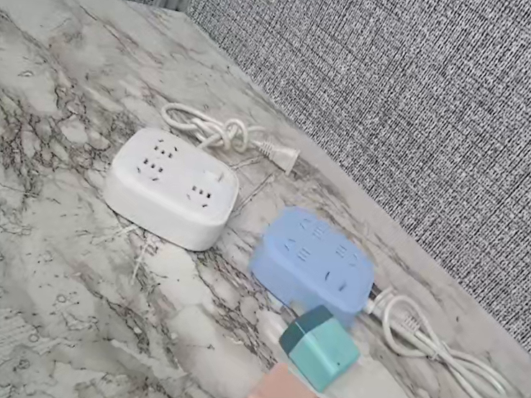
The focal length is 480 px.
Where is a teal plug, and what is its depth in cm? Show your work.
Location: (316, 342)
Edge pixels: (296, 320), (341, 373)
Size in pixels = sqrt((341 - 296)**2 + (373 - 320)**2) = 70 px
True size ~ 4.5 cm
Distance from the camera = focal length * true size / size in pixels = 480 * 4.5 / 70 = 30.9 cm
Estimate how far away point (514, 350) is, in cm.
51.4
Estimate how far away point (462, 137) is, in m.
0.593
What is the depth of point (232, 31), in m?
0.783
